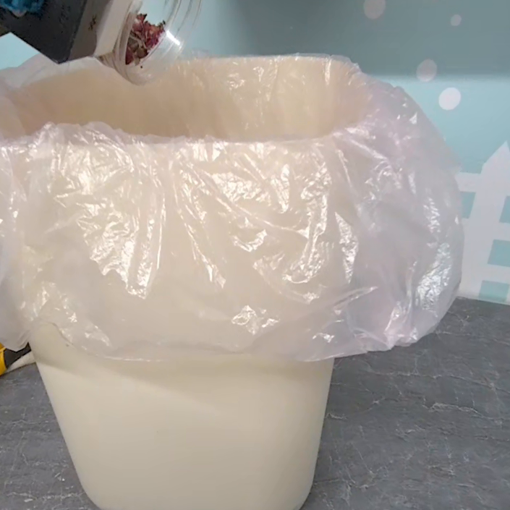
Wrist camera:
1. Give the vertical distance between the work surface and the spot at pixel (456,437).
Its height is 0.00 m.
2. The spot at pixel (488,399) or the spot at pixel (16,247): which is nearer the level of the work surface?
The spot at pixel (488,399) is lower.
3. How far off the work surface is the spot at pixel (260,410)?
It's 0.13 m up.
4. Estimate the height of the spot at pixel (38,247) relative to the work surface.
It's 0.23 m up.
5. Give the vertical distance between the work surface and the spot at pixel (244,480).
Its height is 0.07 m.
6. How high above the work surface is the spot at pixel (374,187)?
Its height is 0.25 m.
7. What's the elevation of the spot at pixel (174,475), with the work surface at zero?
Its height is 0.07 m.
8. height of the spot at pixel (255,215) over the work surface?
Its height is 0.25 m.
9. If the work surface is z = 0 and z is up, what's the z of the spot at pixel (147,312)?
Its height is 0.22 m.
